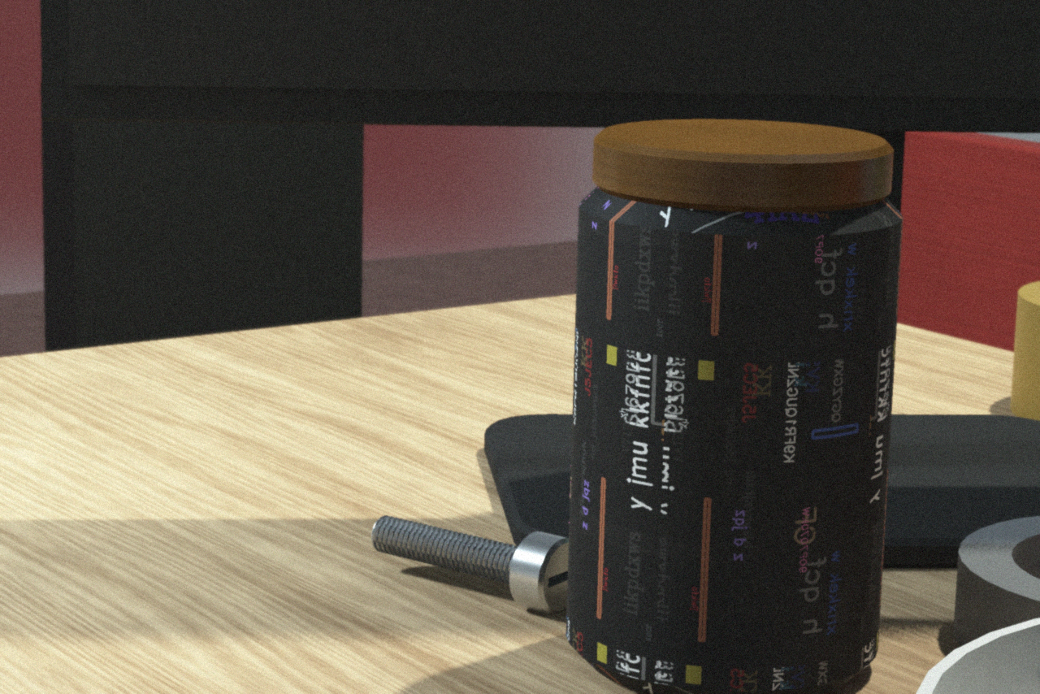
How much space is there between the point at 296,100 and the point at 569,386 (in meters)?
0.251

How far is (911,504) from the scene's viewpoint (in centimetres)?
80.4

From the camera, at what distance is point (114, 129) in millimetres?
2974

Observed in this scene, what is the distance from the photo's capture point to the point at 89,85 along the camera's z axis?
0.789m

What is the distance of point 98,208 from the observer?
298.1 centimetres

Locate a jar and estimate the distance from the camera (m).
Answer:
[732, 405], 0.619 m

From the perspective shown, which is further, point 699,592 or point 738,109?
point 738,109

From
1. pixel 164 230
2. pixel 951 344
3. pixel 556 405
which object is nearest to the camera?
pixel 556 405

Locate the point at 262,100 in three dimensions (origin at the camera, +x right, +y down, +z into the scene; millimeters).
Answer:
(-85, -81, 796)

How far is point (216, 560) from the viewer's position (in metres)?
0.758

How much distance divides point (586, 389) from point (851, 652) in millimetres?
100

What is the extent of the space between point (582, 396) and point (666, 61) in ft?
0.629

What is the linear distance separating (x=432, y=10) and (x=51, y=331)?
7.651ft

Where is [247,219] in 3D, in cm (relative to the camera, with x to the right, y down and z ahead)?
(-34.9, -16.4, 310.5)

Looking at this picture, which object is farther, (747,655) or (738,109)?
(738,109)

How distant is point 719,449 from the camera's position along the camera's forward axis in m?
0.622

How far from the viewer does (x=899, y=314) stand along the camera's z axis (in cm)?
239.1

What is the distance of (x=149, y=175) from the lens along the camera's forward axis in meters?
3.013
